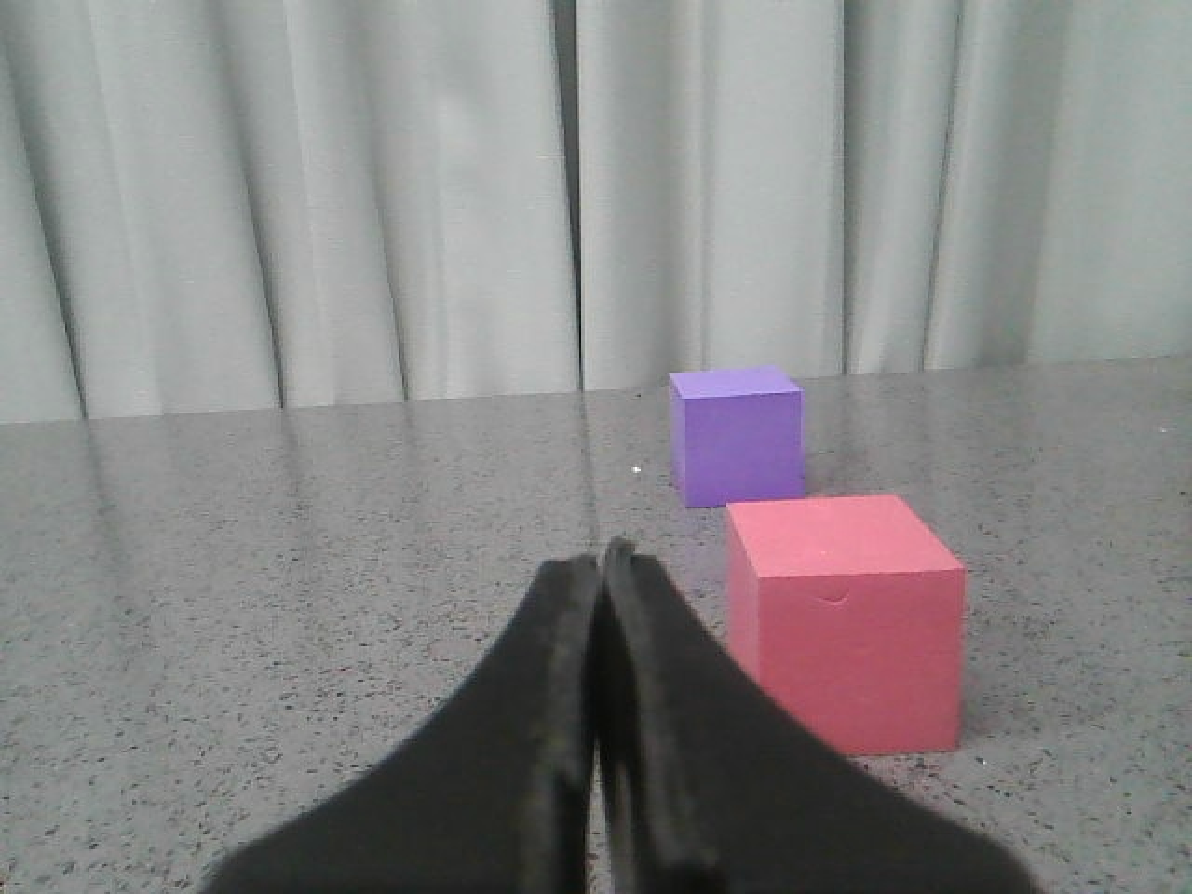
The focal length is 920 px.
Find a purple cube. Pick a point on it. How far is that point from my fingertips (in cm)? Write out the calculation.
Where the fingertips would meet: at (593, 670), depth ~ 11.6 cm
Purple cube: at (734, 418), depth ~ 46.5 cm
Ahead = object depth - fingertip depth = 46.5 - 11.6 = 34.9 cm
Right of the fingertips ~ 7.0 cm
Down from the fingertips ~ -2.9 cm
Total distance = sqrt(ahead**2 + right**2 + down**2) = sqrt(34.9**2 + 7.0**2 + (-2.9)**2) = 35.7 cm
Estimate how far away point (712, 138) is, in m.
0.691
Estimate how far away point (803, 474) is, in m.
0.476
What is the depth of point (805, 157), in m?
0.682
